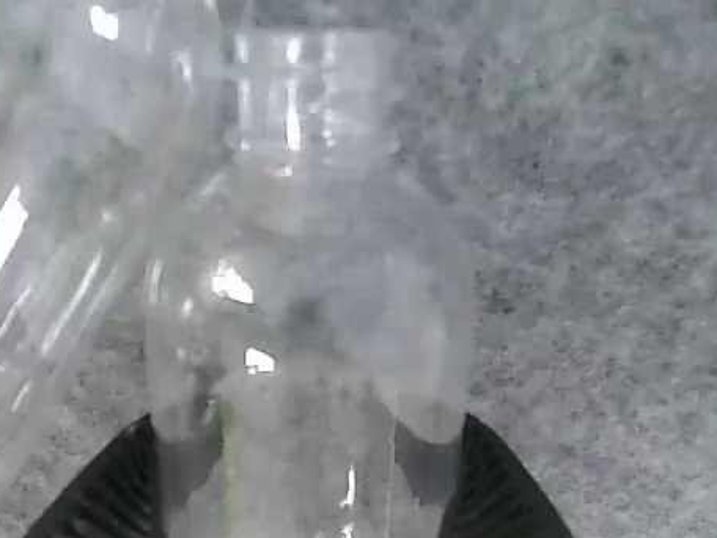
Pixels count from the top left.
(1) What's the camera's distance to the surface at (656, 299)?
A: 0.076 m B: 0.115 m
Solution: B
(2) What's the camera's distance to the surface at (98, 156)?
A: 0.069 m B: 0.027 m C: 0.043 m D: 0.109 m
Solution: D
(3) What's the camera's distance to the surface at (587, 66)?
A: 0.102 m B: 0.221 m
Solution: A
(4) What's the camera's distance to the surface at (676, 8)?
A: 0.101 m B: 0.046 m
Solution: A
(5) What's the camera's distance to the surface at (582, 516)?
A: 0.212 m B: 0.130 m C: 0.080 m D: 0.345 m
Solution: B
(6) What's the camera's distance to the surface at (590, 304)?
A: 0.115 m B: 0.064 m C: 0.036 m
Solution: A
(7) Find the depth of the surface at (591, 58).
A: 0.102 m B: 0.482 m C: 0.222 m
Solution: A
